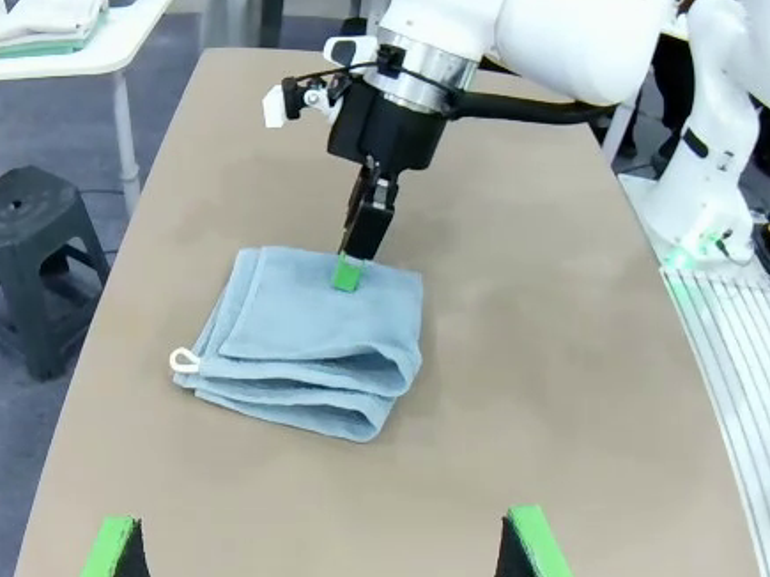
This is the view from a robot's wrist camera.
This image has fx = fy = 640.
Depth to the pale blue cloth at pixel (298, 353), please. -> I'd say 544 millimetres.
The pale blue cloth at pixel (298, 353): how wide? -> It measures about 191 millimetres.
i need the depth for the stool at pixel (15, 229) -> That's 1294 millimetres.
